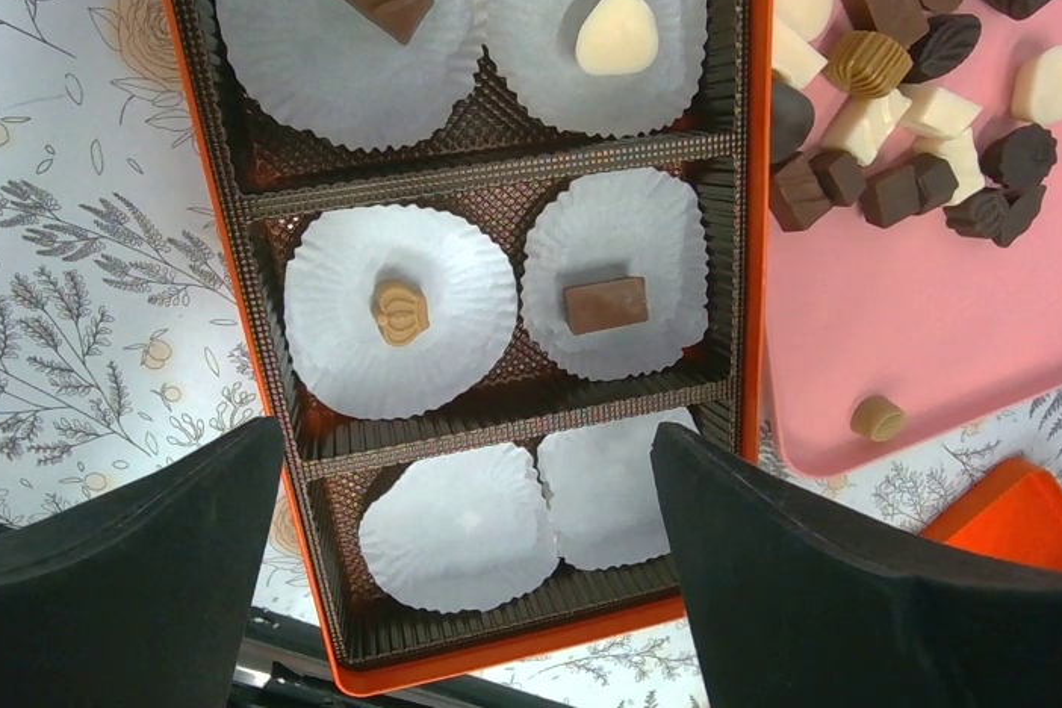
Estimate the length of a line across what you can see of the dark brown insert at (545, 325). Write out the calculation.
Actual size ≈ 19.9 cm
Edges: (250, 325), (743, 325)
Size in pixels = 743 − 250 = 493 px
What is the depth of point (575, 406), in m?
0.277
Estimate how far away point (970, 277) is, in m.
0.347
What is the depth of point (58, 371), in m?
0.272
